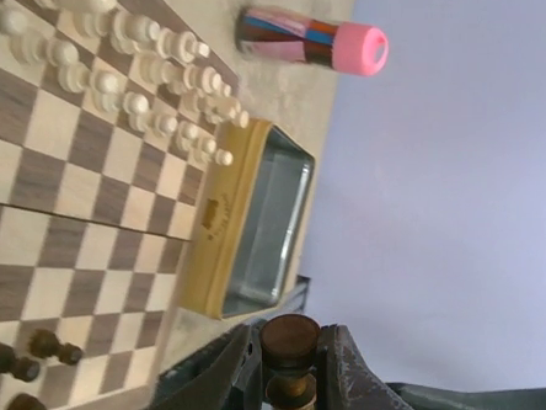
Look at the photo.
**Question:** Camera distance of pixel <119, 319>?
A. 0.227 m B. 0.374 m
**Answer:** B

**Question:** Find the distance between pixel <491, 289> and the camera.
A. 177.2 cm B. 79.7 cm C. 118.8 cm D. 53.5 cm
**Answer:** B

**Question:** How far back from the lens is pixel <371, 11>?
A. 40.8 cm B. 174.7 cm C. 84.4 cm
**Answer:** C

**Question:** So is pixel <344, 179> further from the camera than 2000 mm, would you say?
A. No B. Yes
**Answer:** A

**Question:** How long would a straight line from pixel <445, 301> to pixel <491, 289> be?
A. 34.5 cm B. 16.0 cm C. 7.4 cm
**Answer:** C

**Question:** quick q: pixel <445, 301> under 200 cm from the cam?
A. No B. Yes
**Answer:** B

